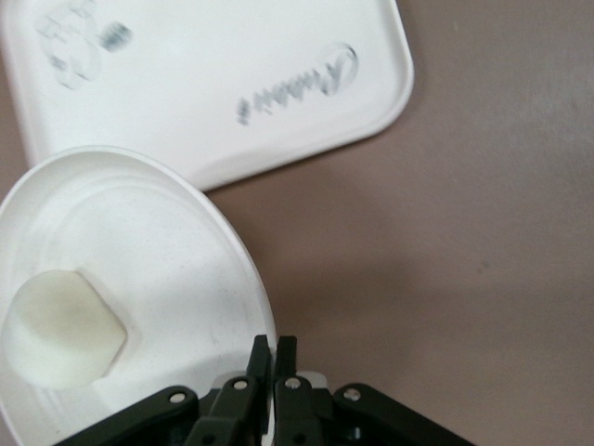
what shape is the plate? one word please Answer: round
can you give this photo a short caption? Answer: a pale rounded item rests on a white plate as a black gripper reaches in.
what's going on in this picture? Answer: a black gripper is over the edge of a white plate holding a smooth off-white lump, with a white tray with faded markings nearby on a brownish surface.
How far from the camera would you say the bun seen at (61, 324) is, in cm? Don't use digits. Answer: twenty centimetres
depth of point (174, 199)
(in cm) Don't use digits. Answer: eighteen centimetres
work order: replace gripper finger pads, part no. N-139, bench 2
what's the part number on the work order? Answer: the part number is N-139.
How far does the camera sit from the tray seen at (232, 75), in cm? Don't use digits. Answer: twenty-five centimetres
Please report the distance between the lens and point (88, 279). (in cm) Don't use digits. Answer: twenty-one centimetres
